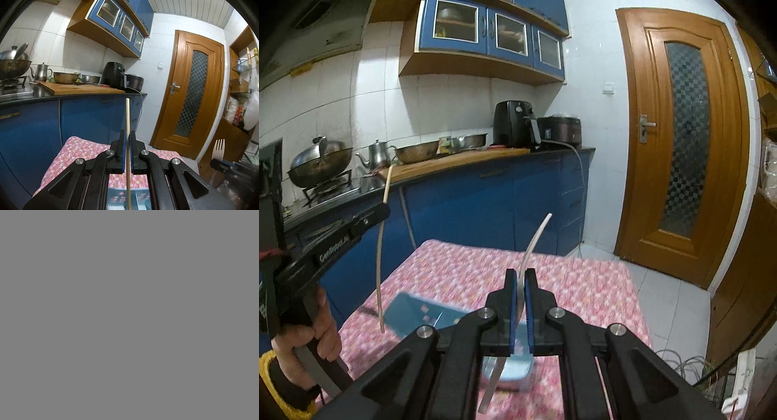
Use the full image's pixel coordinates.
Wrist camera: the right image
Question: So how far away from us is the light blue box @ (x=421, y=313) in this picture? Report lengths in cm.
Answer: approx. 24.5 centimeters

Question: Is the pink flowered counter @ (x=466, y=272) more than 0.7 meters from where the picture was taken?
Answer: no

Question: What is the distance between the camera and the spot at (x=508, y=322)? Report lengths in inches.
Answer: approx. 2.9 inches

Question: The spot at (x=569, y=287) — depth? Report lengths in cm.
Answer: approx. 38.8 centimeters

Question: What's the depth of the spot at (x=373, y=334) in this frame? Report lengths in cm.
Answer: approx. 25.5 centimeters

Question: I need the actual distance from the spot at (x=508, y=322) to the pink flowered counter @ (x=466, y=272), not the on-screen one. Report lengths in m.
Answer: approx. 0.392 meters

